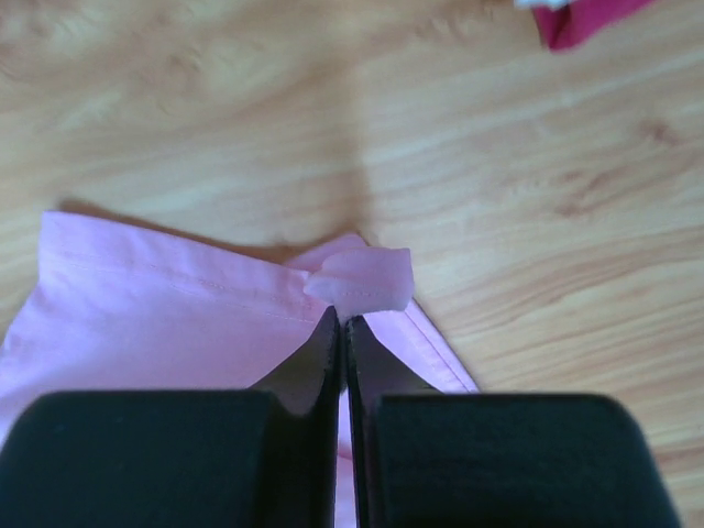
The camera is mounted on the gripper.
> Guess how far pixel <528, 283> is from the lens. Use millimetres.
approx. 194 mm
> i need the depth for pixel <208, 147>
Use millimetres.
approx. 168 mm
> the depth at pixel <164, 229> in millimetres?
approx. 180 mm
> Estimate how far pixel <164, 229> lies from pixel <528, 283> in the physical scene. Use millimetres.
approx. 163 mm
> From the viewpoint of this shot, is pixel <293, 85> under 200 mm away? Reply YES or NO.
YES
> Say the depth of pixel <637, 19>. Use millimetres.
approx. 154 mm
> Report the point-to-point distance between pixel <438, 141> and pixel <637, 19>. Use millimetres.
approx. 83 mm
